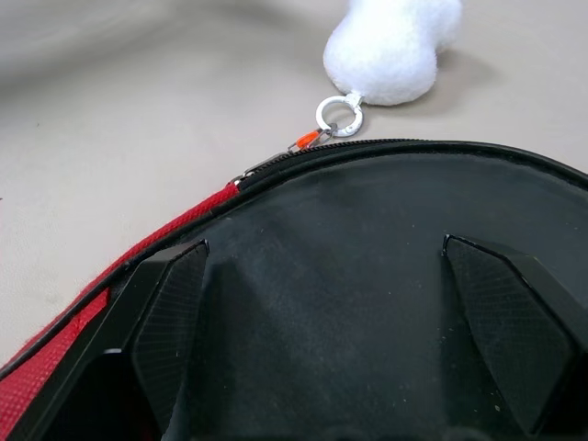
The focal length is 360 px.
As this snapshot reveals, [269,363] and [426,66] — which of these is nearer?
[269,363]

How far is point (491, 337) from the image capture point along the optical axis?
0.077m

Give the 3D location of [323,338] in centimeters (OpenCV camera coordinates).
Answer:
(0.9, 3.0, 9.2)

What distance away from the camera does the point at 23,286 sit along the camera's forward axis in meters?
0.117

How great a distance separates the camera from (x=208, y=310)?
0.098m

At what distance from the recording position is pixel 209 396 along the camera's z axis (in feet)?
0.277

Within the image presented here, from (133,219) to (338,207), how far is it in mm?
73

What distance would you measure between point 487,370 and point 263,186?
7.9 cm

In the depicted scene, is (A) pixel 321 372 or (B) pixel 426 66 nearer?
(A) pixel 321 372

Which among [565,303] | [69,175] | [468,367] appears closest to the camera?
[565,303]

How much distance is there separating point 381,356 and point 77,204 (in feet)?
0.393

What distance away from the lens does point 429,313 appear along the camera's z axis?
94 mm

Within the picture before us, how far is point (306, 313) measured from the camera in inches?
3.78

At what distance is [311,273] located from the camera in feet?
0.337

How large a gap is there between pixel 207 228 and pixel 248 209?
1.4 centimetres

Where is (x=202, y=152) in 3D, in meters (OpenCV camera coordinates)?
(-0.035, -0.027, 0.147)

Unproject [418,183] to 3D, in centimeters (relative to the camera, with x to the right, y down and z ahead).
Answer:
(4.2, -1.2, 11.8)

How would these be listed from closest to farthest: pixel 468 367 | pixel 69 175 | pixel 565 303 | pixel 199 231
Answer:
pixel 565 303, pixel 468 367, pixel 199 231, pixel 69 175

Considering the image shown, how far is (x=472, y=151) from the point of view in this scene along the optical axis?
124mm

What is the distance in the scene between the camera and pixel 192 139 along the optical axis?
0.152 m

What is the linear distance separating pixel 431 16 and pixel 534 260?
0.375 feet

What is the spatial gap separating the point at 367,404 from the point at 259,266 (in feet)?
0.147

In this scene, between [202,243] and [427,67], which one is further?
[427,67]
